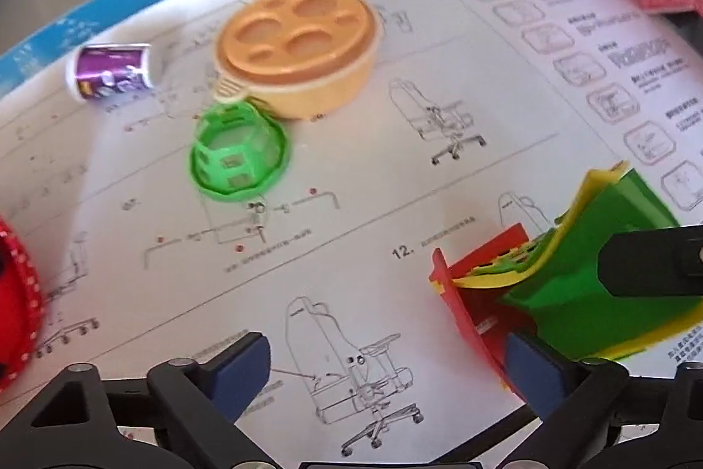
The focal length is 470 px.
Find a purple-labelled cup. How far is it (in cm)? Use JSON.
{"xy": [114, 72], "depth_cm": 27.6}
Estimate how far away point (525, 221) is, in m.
0.254
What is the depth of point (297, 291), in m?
0.234
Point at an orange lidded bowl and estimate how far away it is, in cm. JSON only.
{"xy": [303, 49], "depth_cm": 25.6}
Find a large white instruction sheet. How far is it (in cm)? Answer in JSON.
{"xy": [345, 203], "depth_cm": 25.9}
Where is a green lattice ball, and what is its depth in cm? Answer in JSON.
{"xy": [238, 153], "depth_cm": 24.1}
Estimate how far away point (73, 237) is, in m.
0.248
